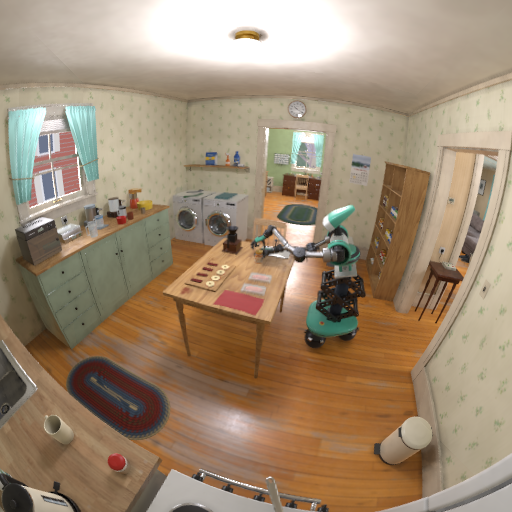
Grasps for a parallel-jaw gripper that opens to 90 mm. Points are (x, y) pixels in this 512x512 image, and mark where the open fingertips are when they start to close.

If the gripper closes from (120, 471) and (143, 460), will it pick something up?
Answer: No

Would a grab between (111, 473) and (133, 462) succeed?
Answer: Yes

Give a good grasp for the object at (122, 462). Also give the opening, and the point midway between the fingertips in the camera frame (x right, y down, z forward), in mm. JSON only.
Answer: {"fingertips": [[113, 473], [125, 455]], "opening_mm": 80, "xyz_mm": [-418, 639, 443]}

